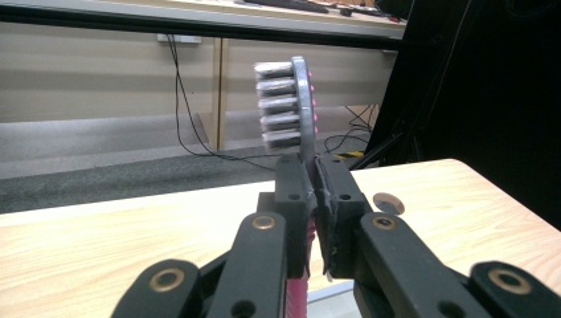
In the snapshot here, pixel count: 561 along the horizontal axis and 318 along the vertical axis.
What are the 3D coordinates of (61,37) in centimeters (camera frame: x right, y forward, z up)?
(-80.4, 104.3, 44.5)

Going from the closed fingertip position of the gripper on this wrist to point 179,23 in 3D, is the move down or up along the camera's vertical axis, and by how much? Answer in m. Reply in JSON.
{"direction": "up", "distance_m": 0.400}

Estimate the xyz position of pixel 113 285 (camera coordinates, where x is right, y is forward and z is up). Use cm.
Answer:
(-16.5, 28.0, -12.4)

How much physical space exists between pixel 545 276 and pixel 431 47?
112.5 centimetres

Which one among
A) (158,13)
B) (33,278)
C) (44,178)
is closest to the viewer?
(33,278)

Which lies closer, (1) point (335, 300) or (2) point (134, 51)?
(1) point (335, 300)

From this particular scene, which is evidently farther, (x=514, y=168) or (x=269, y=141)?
(x=514, y=168)

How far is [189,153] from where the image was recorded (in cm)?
156.8

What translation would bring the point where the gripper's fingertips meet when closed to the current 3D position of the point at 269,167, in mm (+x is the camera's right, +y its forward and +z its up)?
(-73, 1464, -39)

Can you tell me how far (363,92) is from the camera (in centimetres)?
181.0

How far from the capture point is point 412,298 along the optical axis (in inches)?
1.94

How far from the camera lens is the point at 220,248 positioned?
0.334 metres

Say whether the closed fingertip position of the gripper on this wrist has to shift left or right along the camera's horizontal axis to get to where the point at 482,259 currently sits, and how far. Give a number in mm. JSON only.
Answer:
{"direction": "right", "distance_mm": 259}

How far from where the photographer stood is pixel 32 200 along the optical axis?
1159mm

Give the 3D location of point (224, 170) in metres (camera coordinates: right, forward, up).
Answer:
(-0.296, 1.505, -0.058)

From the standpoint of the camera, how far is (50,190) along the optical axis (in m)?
1.219

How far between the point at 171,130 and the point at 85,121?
49.0cm

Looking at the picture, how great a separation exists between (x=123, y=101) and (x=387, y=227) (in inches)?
55.70

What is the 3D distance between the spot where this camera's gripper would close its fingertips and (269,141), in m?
0.022

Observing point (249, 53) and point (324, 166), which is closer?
point (324, 166)

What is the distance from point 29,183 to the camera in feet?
4.025

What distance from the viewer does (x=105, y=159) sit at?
140.6 cm

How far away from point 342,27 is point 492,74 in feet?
2.279

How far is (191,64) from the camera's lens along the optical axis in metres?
1.285

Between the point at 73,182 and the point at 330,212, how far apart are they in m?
1.521

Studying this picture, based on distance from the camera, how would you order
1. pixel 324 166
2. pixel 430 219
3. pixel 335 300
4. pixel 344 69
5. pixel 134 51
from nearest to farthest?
1. pixel 324 166
2. pixel 335 300
3. pixel 430 219
4. pixel 134 51
5. pixel 344 69

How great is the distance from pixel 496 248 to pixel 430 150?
3.892ft
